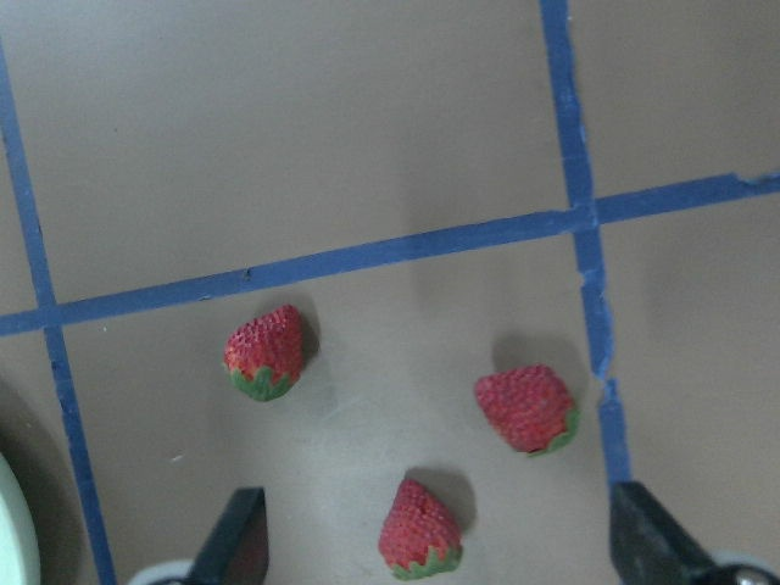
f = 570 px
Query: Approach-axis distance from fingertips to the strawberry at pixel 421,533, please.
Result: about 49 millimeters
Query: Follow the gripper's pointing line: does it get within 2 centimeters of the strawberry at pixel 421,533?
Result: no
